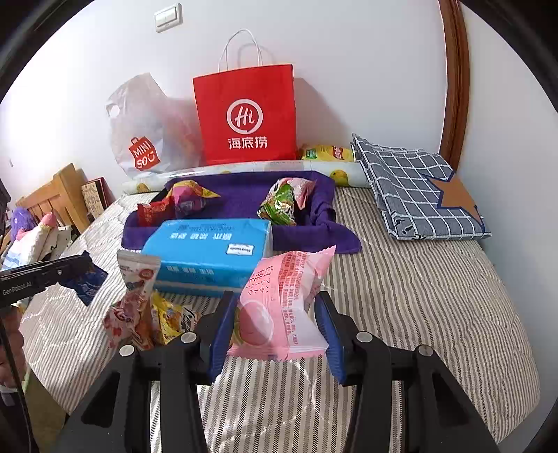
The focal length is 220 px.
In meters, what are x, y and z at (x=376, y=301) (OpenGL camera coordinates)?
(0.116, -0.069, -0.223)

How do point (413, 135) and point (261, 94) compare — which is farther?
point (413, 135)

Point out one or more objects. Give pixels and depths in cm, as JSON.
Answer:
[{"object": "pink snack packet", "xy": [283, 307], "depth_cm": 9.8}, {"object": "blue tissue pack", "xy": [209, 254], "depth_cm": 21.3}]

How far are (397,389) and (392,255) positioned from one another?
0.622 ft

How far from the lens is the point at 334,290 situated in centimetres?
24.1

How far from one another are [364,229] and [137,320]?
0.34 meters

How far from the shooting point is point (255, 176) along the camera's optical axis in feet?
1.45

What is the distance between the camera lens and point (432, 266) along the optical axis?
253 millimetres

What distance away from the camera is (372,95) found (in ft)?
1.40

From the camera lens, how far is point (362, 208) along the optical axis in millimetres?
382

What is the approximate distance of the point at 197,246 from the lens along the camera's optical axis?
22.2cm

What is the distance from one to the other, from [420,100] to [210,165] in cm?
61.3

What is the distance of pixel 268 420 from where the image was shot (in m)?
0.13

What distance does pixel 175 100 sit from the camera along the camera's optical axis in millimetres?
476

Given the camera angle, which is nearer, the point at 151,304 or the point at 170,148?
the point at 151,304

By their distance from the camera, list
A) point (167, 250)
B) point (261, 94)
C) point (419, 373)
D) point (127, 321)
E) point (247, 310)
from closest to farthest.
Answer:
1. point (419, 373)
2. point (247, 310)
3. point (127, 321)
4. point (167, 250)
5. point (261, 94)

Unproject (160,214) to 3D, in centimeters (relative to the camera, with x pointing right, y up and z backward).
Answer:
(-19.2, 4.7, -32.1)

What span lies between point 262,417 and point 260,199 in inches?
14.02
